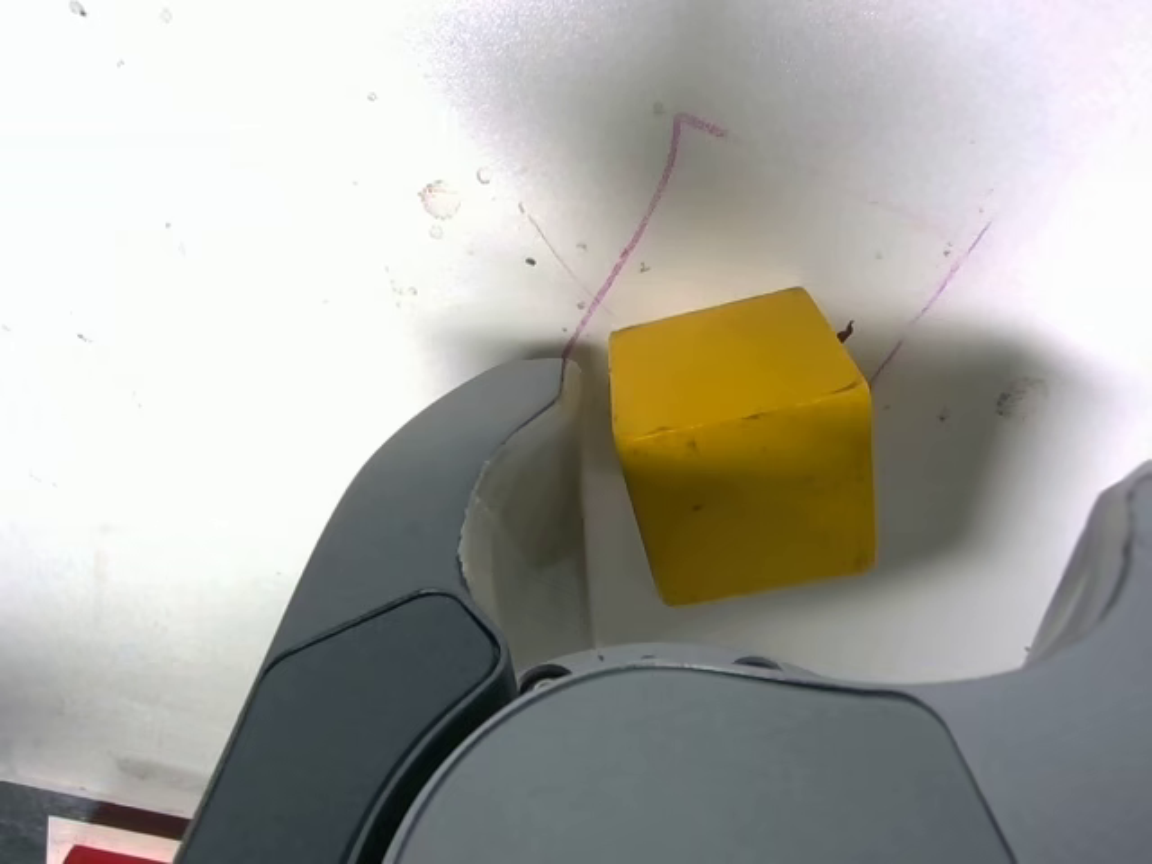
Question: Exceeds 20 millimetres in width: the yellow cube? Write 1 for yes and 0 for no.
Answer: 1

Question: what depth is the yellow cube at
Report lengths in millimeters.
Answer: 113 millimetres

